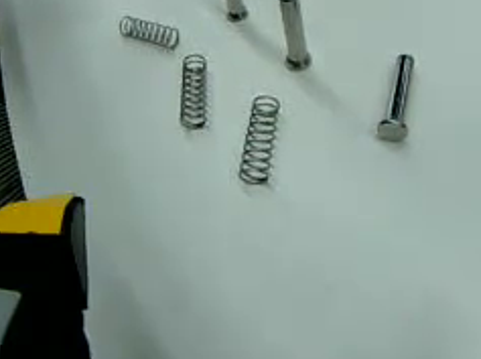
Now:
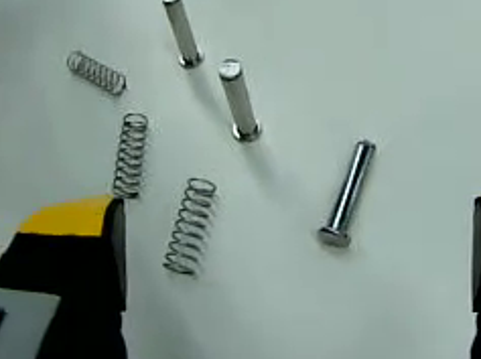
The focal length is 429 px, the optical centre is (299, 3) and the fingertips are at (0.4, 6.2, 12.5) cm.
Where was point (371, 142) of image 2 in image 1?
[410, 56]
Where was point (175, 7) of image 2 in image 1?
out of view
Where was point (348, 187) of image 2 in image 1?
[398, 87]
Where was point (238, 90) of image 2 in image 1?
[293, 14]
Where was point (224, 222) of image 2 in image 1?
[287, 134]
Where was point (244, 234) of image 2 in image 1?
[307, 142]
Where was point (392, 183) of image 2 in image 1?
[432, 88]
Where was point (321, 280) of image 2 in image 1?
[384, 170]
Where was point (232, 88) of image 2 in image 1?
[289, 10]
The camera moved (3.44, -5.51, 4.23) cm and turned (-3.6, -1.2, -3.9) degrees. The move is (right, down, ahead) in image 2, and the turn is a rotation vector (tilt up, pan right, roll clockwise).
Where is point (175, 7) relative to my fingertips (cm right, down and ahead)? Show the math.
In image 1: out of view, so can't triangulate
Estimated depth ≈ 25.4 cm
Right of the camera ≈ -7.6 cm
Down from the camera ≈ 0.2 cm
Offset = (right, down, depth) − fingertips = (-7.6, 0.2, 25.4) − (0.4, 6.2, 12.5) = (-8.0, -6.0, 12.9) cm
If I closed now, would that point be between the fingertips? no
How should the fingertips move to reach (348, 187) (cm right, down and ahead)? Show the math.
In image 1: (398, 87)
Lens distortion: too large to triangulate
Estimated depth ≈ 20.6 cm
Right of the camera ≈ 2.5 cm
Down from the camera ≈ 9.5 cm
Offset = (right, down, depth) − fingertips = (2.5, 9.5, 20.6) − (0.4, 6.2, 12.5) = (2.1, 3.3, 8.1) cm
If I closed now, would that point be between the fingertips? no
